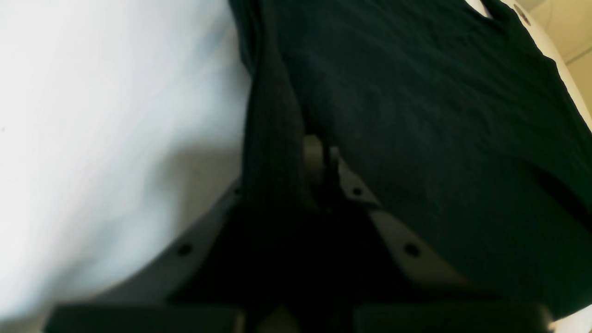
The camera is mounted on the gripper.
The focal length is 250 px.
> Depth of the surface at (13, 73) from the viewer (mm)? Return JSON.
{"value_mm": 101}
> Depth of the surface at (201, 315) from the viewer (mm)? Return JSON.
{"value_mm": 42}
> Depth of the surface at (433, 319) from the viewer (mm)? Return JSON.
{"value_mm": 41}
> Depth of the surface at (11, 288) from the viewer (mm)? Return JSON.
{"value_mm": 83}
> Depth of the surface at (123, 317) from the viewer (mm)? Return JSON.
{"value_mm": 40}
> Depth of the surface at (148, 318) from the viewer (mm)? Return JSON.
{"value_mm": 40}
